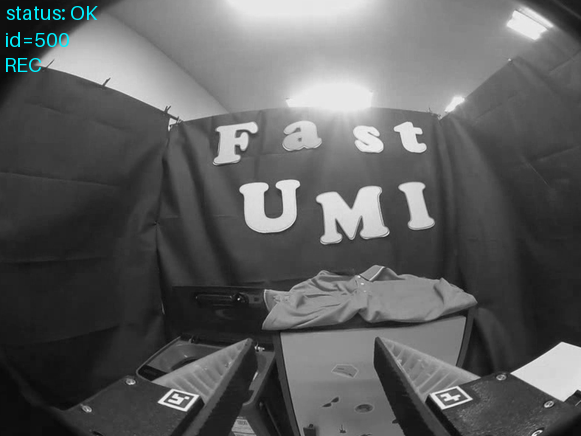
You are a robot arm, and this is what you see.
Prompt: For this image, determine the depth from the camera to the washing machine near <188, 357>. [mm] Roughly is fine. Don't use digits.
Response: Six hundred four millimetres

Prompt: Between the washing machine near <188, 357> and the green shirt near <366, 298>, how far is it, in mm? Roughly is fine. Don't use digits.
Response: Six hundred twenty millimetres

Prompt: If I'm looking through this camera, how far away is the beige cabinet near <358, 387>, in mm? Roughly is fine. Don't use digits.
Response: Three hundred fourteen millimetres

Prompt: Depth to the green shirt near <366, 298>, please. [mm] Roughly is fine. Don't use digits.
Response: Four hundred twelve millimetres

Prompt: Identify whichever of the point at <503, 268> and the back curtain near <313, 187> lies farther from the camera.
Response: The back curtain near <313, 187>

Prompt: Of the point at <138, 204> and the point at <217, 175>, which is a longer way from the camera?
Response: The point at <217, 175>

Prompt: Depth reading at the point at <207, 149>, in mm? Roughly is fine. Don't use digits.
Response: One thousand three hundred fifty millimetres

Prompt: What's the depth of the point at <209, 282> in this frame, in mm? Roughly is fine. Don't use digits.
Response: One thousand one hundred forty-three millimetres

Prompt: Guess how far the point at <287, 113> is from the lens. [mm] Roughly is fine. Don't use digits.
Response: One thousand four hundred twenty-nine millimetres

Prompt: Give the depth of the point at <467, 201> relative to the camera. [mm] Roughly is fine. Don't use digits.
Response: One thousand fifty-nine millimetres

